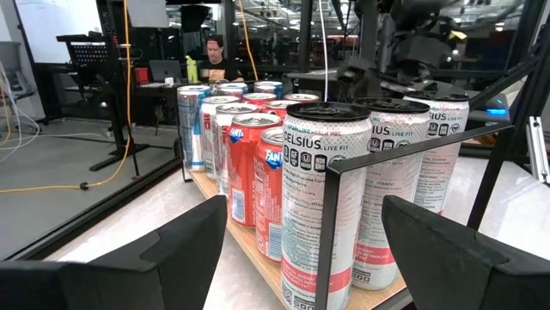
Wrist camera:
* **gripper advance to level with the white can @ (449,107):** 14cm.
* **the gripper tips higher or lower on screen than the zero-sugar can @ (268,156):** Lower.
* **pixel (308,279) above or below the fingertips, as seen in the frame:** Below.
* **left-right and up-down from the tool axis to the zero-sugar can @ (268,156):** Left: 2cm, down: 2cm.
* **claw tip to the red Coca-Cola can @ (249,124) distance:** 18cm.
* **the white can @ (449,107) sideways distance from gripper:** Right: 13cm.
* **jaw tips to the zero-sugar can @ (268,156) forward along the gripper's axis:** 12cm.
